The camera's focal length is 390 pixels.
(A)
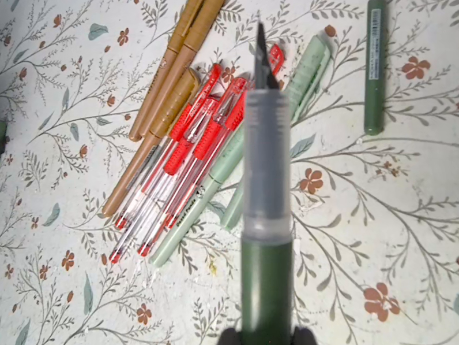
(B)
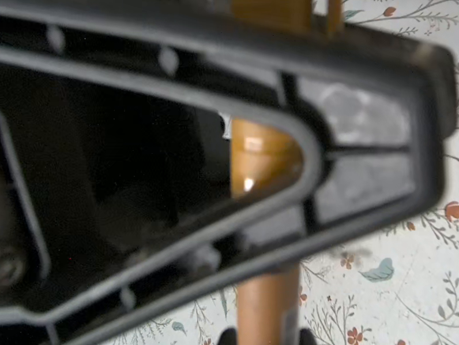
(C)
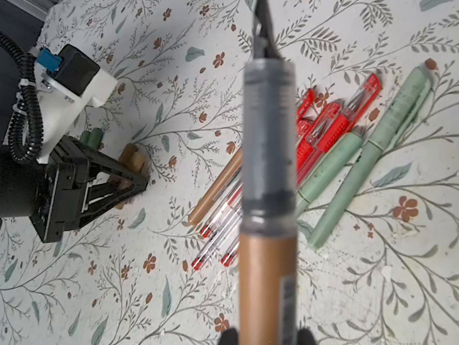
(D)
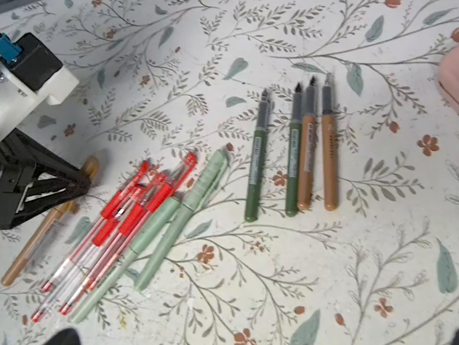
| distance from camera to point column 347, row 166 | 325mm |
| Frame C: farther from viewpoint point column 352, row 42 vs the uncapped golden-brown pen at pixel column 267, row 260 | Point column 352, row 42 |
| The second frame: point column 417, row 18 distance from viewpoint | 281mm |
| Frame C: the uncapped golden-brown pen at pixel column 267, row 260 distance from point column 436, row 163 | 205mm |
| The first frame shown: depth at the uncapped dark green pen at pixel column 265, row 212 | 82mm |
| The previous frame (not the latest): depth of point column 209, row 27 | 432mm |
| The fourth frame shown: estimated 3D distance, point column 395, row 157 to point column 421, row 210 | 45mm |
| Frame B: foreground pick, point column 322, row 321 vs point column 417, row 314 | Point column 417, row 314 |
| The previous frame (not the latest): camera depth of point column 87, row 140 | 517mm |
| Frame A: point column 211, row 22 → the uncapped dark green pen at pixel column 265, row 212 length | 261mm |
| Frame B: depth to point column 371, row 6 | 320mm |
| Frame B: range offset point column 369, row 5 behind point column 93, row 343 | 244mm |
